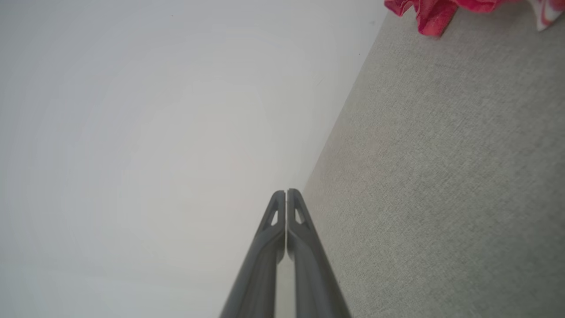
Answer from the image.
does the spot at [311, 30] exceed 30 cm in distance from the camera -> yep
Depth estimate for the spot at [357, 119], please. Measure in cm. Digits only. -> 30.7
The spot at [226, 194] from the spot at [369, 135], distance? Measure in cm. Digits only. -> 48.3
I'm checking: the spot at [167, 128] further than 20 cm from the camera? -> yep
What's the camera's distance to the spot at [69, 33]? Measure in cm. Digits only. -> 40.7
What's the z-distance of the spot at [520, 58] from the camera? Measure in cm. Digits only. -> 12.4
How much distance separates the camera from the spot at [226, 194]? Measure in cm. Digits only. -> 64.1
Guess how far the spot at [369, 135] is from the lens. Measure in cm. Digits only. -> 26.3
